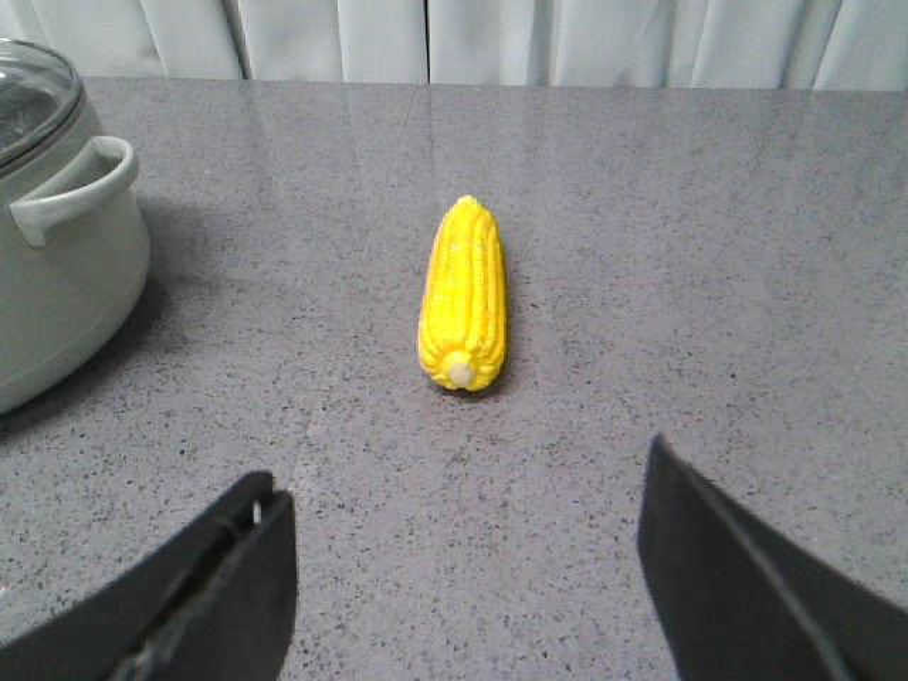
will need to grip the corn, how wide is it
A) 52 mm
B) 86 mm
A

Find the distance between the corn and the camera.
A) 391 mm
B) 702 mm
C) 217 mm
D) 1263 mm
A

